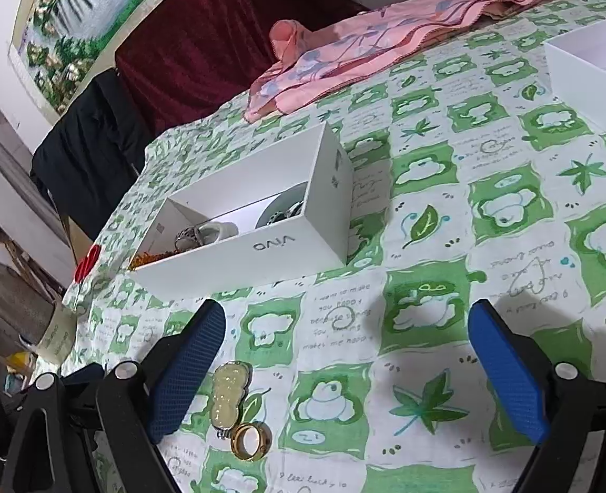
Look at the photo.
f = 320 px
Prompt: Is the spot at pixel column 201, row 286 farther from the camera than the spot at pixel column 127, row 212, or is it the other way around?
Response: spot at pixel column 127, row 212

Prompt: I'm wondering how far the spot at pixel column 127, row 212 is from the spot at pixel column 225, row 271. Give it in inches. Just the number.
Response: 18.4

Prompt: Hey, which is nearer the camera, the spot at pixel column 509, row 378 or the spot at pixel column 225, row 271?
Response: spot at pixel column 509, row 378

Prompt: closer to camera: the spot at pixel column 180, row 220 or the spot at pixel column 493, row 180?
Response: spot at pixel column 493, row 180

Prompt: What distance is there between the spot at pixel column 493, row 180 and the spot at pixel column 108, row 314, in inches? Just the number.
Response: 15.4

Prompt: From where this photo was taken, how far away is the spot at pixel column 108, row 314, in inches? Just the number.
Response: 12.7

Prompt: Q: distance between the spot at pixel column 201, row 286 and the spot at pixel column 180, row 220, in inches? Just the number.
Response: 4.2

